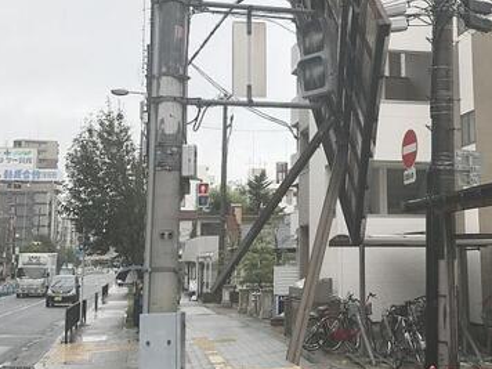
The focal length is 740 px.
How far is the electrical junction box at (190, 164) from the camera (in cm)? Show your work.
Opposite edges: (190, 144), (188, 180)
Real span: about 34.1 cm
Span in the image = sqrt((190 - 188)^2 + (180 - 144)^2) = 36 px
Depth = focal length * real span / span in the image = 740 * 34.1 / 36 = 700.9 cm
